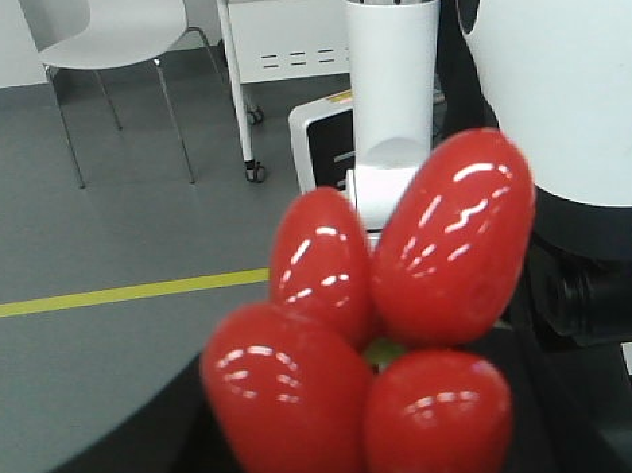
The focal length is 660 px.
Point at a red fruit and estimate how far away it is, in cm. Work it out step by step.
Location: (287, 383)
Endpoints: (233, 451), (370, 382)
Size in the image = sqrt((370 - 233)^2 + (451 - 382)^2) = 153 px
Real size ≈ 1.8 cm
Depth = focal length * real size / size in the image = 660 * 1.8 / 153 = 7.8 cm
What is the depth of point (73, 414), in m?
1.636
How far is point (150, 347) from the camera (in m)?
1.807
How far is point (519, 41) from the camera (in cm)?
54.1
